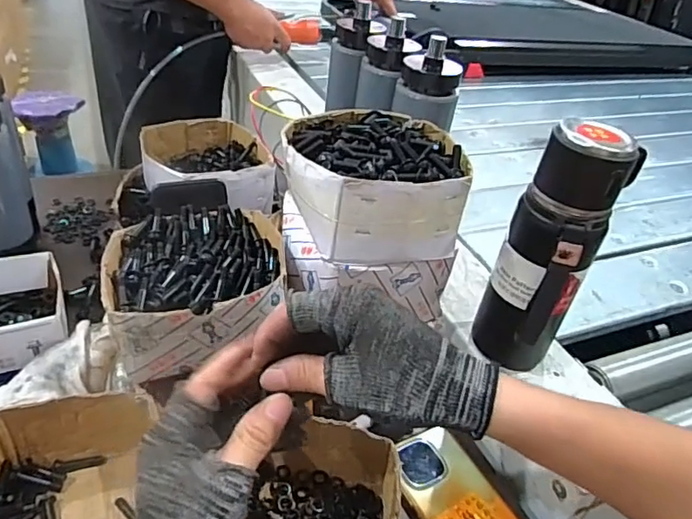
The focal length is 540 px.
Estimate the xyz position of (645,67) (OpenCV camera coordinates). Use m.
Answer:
(0.902, -0.579, 1.630)

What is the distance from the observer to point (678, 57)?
62.34 inches

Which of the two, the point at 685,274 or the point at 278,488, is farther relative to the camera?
the point at 685,274

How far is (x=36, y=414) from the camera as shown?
1.454 ft

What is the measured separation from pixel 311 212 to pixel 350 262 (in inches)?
2.12

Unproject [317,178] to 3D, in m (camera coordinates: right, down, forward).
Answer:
(-0.023, -0.065, 0.434)

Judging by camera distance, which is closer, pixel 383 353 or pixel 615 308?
pixel 383 353

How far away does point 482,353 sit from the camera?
549mm

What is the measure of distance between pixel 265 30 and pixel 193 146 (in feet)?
1.678

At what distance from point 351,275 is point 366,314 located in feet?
0.513

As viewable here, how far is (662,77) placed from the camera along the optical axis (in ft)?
5.340

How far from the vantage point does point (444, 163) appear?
46.1 cm

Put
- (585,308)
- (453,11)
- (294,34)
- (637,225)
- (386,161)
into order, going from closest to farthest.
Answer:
(386,161) < (585,308) < (637,225) < (294,34) < (453,11)

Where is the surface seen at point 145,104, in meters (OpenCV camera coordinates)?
(-0.443, -0.342, 1.197)

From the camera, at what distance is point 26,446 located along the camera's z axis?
45.4 centimetres

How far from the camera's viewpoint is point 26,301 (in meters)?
0.606

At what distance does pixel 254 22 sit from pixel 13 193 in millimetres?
674

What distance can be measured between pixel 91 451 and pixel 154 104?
918 millimetres

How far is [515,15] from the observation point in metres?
1.628

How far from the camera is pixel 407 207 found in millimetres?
444

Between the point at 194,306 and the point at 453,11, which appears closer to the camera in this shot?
the point at 194,306

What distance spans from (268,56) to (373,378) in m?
1.107

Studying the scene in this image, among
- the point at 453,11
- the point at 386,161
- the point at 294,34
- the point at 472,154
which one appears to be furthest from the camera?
the point at 453,11
